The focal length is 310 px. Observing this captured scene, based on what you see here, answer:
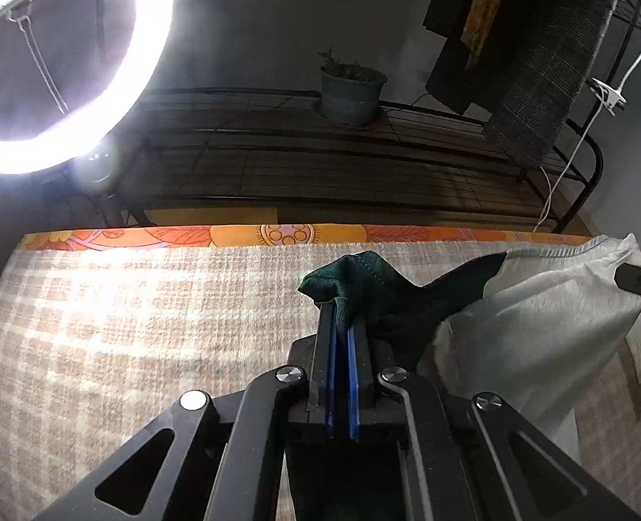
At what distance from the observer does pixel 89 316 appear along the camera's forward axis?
21.9 cm

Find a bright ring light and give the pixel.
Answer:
[56,48]

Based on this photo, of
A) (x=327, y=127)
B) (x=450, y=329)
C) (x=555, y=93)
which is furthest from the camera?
(x=327, y=127)

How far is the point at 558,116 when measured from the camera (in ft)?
1.301

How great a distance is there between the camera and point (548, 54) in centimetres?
34.6

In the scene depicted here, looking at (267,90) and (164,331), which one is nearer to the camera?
(164,331)

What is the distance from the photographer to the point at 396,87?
110.6cm

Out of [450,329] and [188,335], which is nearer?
[450,329]

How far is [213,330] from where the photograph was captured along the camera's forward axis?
0.231m

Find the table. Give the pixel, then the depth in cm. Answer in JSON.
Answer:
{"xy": [140, 320], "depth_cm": 22.6}

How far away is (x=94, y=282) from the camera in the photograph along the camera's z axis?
0.240 meters

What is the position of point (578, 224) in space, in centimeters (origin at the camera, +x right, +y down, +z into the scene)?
(118.9, -14.6, 101.7)

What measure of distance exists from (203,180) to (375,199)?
1.631ft

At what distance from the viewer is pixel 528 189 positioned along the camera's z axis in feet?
3.511

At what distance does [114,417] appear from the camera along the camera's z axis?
0.171m

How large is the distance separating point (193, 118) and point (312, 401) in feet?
2.685

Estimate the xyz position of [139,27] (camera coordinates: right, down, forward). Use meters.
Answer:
(-0.157, -0.188, 0.162)

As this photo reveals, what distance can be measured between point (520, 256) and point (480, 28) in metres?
0.571

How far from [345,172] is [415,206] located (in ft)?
0.779
